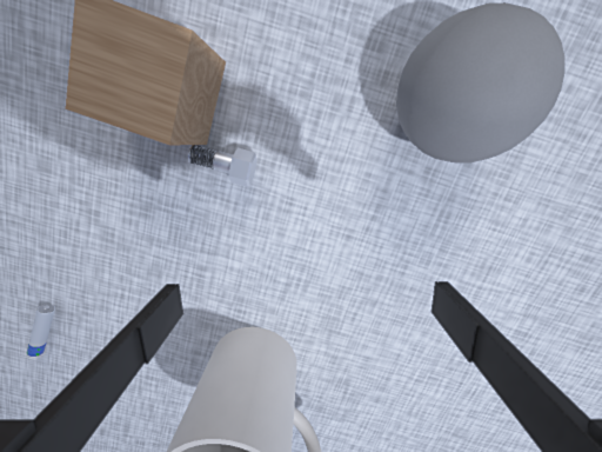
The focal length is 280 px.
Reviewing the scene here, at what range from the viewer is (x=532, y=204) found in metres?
0.182

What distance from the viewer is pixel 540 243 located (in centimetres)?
18.9

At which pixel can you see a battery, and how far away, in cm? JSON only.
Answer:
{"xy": [40, 330], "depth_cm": 21.2}

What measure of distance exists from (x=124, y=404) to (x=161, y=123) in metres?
0.247

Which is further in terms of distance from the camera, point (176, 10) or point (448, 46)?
point (176, 10)

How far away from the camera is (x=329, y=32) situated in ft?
0.522

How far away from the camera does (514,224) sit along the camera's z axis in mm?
186

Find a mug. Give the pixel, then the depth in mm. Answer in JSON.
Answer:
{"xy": [245, 398], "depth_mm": 157}

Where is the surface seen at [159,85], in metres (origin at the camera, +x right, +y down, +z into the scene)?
(-0.063, -0.062, 0.125)

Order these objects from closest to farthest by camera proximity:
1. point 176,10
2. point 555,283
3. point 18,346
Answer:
point 176,10
point 555,283
point 18,346

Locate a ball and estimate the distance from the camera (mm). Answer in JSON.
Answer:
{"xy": [480, 82], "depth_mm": 106}

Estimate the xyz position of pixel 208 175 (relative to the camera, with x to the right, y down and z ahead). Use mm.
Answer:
(-60, -33, 184)

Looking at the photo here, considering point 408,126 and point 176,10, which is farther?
point 176,10

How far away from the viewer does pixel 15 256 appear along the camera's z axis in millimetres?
206

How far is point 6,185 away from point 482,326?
278 millimetres

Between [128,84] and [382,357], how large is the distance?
9.29 inches

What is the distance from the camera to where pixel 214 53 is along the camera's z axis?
0.146 metres

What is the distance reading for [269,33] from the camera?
16.0cm

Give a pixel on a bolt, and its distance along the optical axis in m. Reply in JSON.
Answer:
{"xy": [226, 163], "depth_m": 0.167}

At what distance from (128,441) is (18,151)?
0.840 feet

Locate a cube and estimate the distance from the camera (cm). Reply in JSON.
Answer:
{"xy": [142, 73], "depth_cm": 12.4}

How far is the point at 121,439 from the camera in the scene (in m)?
0.255
